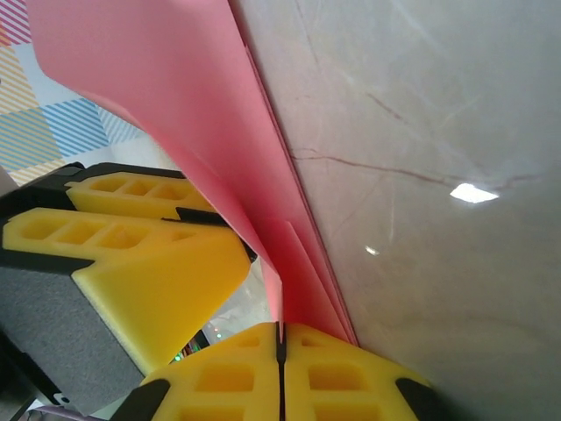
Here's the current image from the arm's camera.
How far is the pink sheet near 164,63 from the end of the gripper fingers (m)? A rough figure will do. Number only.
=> 0.08
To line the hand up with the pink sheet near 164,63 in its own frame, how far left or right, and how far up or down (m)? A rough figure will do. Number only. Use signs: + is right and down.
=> (-0.03, -0.07)
